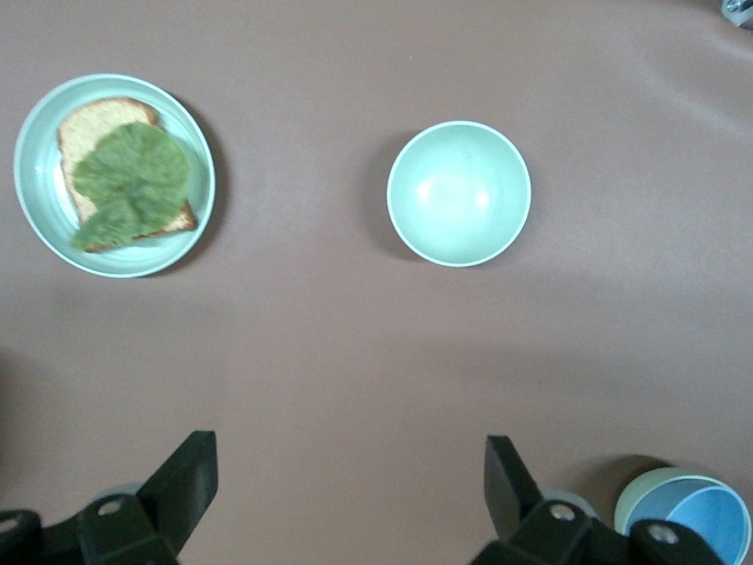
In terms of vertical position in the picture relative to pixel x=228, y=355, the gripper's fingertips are further down.
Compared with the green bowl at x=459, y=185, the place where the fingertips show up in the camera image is lower.
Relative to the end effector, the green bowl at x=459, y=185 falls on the right.
